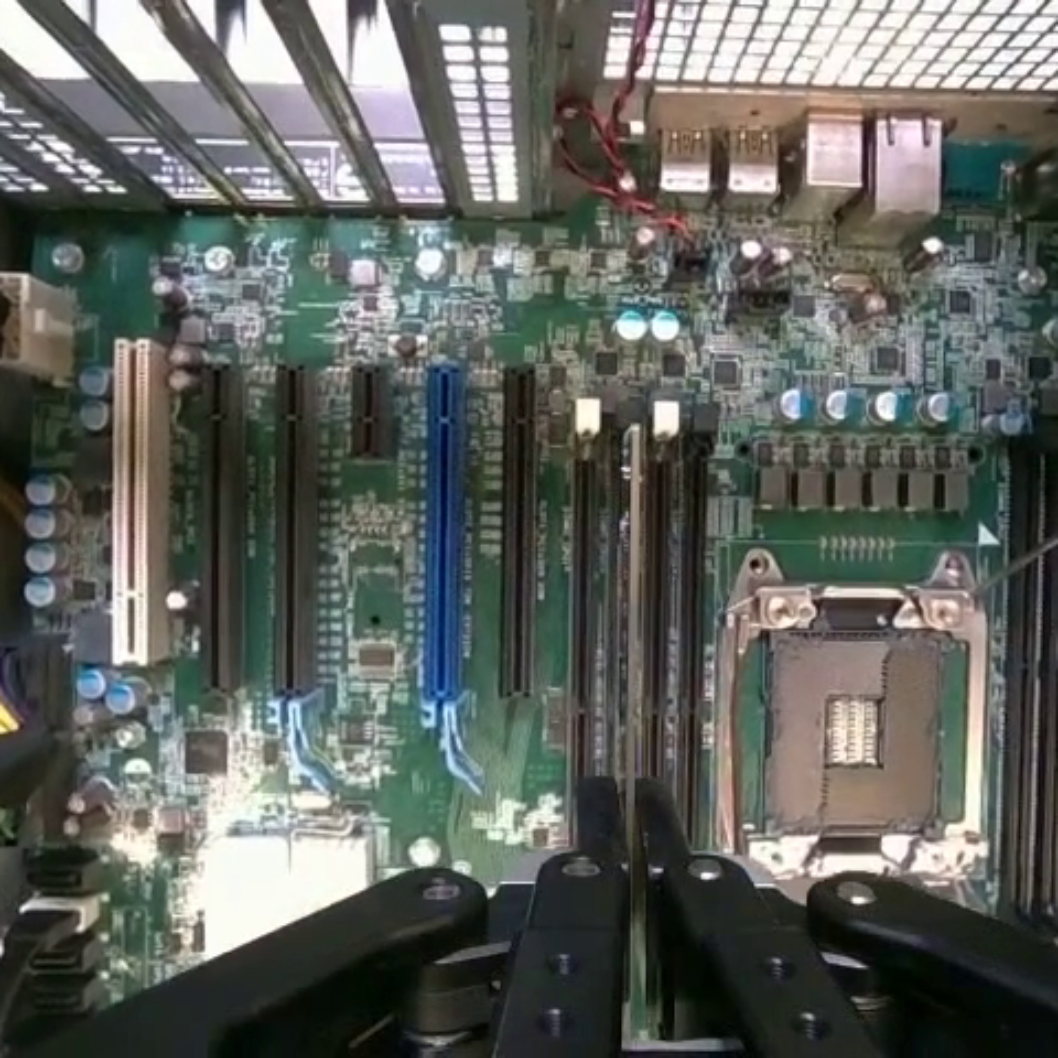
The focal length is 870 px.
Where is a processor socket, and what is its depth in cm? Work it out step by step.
Location: (858, 717)
Edges: (717, 712), (986, 715)
Size in the image = √((986 − 717)² + (715 − 712)²) = 269 px
Actual size ≈ 7.7 cm
Depth = focal length × actual size / size in the image = 870 × 7.7 / 269 = 24.9 cm
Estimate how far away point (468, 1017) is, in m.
0.10
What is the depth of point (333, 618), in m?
0.24
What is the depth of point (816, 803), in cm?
24.5
